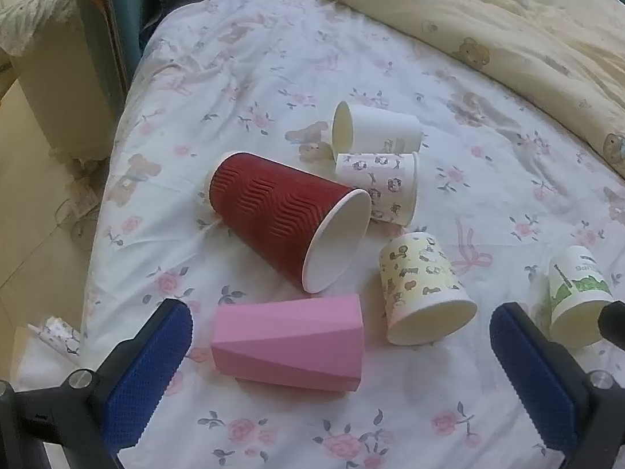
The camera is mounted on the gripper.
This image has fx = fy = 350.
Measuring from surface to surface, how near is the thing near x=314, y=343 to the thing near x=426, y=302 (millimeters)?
27mm

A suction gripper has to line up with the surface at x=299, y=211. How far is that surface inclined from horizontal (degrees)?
32 deg

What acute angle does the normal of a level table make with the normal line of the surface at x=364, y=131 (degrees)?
38 deg

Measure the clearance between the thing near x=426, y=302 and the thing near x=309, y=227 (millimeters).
23mm

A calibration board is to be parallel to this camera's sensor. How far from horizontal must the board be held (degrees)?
34 deg

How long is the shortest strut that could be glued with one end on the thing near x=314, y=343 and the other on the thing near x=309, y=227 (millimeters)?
20mm

